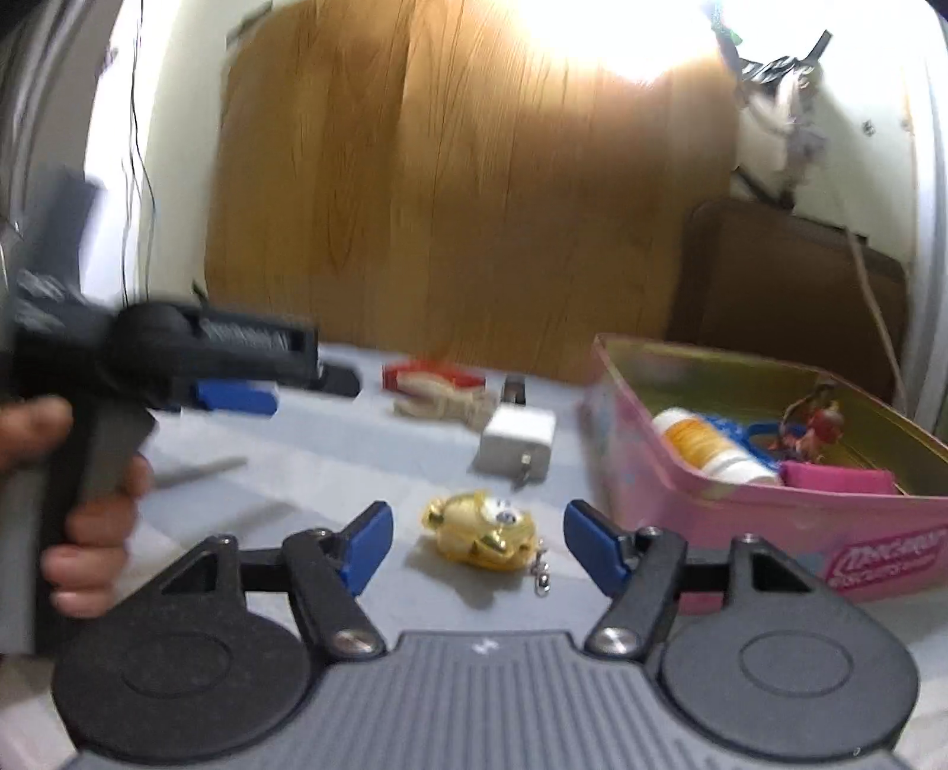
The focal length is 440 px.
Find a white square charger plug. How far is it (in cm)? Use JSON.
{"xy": [517, 445], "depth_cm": 28.5}
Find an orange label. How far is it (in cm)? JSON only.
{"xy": [711, 448], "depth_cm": 23.6}
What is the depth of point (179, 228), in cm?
58.3
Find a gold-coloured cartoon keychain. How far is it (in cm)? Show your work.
Location: (483, 531)
Edge pixels: (479, 567), (507, 500)
Apparent span = √((507 − 479)² + (567 − 500)²) = 73 px
True span ≈ 3.4 cm
Depth = focal length × true span / apparent span = 440 × 3.4 / 73 = 20.5 cm
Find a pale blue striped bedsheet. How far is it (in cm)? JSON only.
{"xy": [368, 474], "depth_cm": 27.2}
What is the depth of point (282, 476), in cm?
25.6
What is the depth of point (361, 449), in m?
0.30
